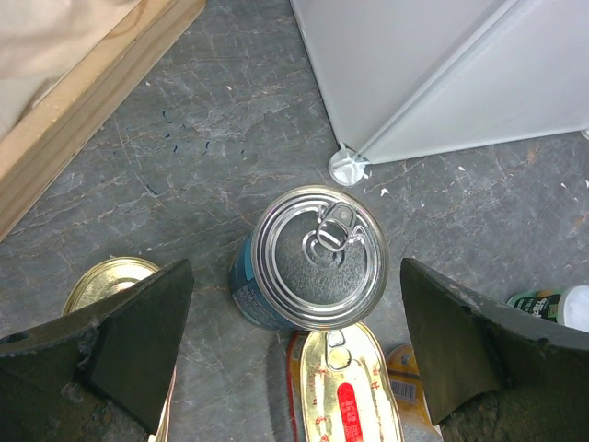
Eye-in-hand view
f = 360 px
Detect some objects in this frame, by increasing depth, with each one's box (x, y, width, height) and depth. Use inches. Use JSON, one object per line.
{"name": "blue tin can", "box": [229, 186, 159, 144], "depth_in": 8.3}
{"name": "gold tin can", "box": [63, 257, 113, 185], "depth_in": 9.1}
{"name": "wooden beam", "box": [0, 0, 205, 240], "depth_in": 9.4}
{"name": "beige cloth", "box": [0, 0, 139, 140], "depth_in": 10.1}
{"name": "gold tin can", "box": [301, 323, 103, 119], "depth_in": 10.2}
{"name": "gold tin can", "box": [387, 344, 54, 91], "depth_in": 11.3}
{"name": "green container", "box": [507, 285, 82, 47], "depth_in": 12.2}

